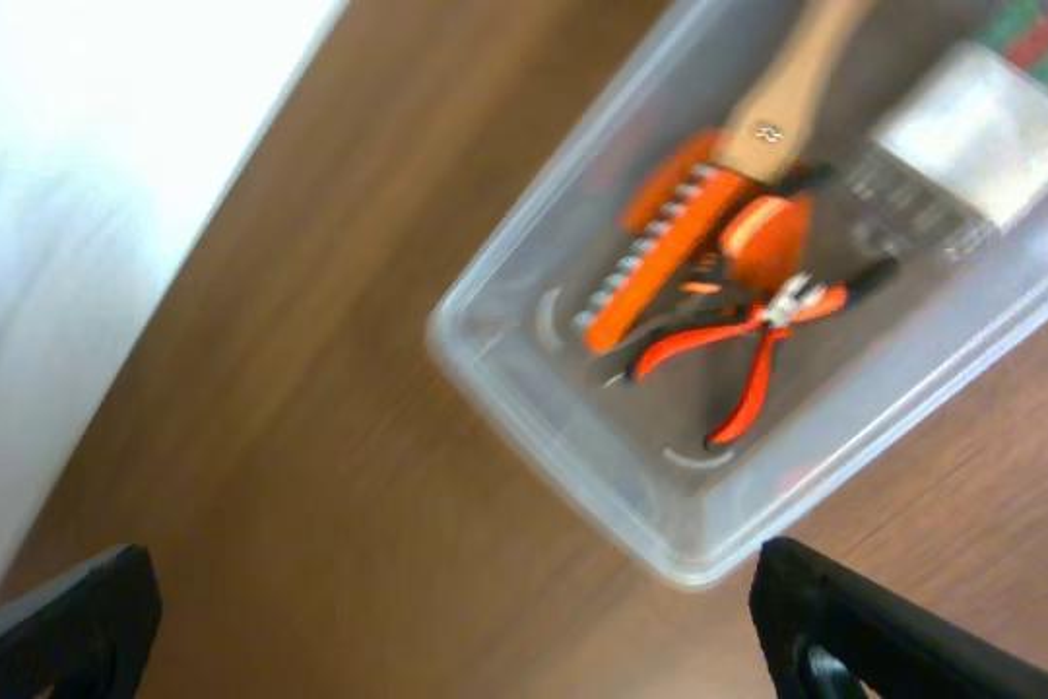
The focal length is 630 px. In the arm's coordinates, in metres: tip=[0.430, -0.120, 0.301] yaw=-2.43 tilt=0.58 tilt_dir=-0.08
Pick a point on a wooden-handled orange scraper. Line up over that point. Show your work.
Wooden-handled orange scraper: pixel (732, 162)
Going straight down, the gripper lands at: (673, 383)
Offset right in the image ≈ 0.029 m
Offset up in the image ≈ 0.126 m
Image right, in the arm's axes = (cos(yaw), sin(yaw)) = (cos(-2.43), sin(-2.43)) = (-0.757, -0.653)
Image up, in the arm's axes = (-sin(yaw), cos(yaw)) = (0.653, -0.757)
Move = offset right × image right + offset up × image up = 0.029 × (-0.757, -0.653) + 0.126 × (0.653, -0.757) = (0.060, -0.114) m
New position = tip + move = (0.430, -0.120) + (0.060, -0.114) = (0.490, -0.234) m
Distance to move = √(0.060² + (-0.114)²) = 0.129 m
Lined up already (within 0.02 m)? 0.129 ≥ 0.02, so no
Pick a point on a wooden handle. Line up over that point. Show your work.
Wooden handle: pixel (775, 113)
Going straight down, the gripper lands at: (673, 383)
Offset right in the image ≈ 0.049 m
Offset up in the image ≈ 0.149 m
Image right, in the arm's axes = (cos(yaw), sin(yaw)) = (cos(-2.43), sin(-2.43)) = (-0.757, -0.653)
Image up, in the arm's axes = (-sin(yaw), cos(yaw)) = (0.653, -0.757)
Move = offset right × image right + offset up × image up = 0.049 × (-0.757, -0.653) + 0.149 × (0.653, -0.757) = (0.060, -0.145) m
New position = tip + move = (0.430, -0.120) + (0.060, -0.145) = (0.490, -0.265) m
Distance to move = √(0.060² + (-0.145)²) = 0.157 m
Lined up already (within 0.02 m)? 0.157 ≥ 0.02, so no
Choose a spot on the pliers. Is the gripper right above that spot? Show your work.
Pliers: pixel (810, 299)
Going straight down, the gripper lands at: (673, 383)
Offset right in the image ≈ 0.069 m
Offset up in the image ≈ 0.050 m
Image right, in the arm's axes = (cos(yaw), sin(yaw)) = (cos(-2.43), sin(-2.43)) = (-0.757, -0.653)
Image up, in the arm's axes = (-sin(yaw), cos(yaw)) = (0.653, -0.757)
Move = offset right × image right + offset up × image up = 0.069 × (-0.757, -0.653) + 0.050 × (0.653, -0.757) = (-0.020, -0.083) m
New position = tip + move = (0.430, -0.120) + (-0.020, -0.083) = (0.410, -0.203) m
Distance to move = √((-0.020)² + (-0.083)²) = 0.085 m
Lined up (within 0.02 m)? 0.085 ≥ 0.02, so no
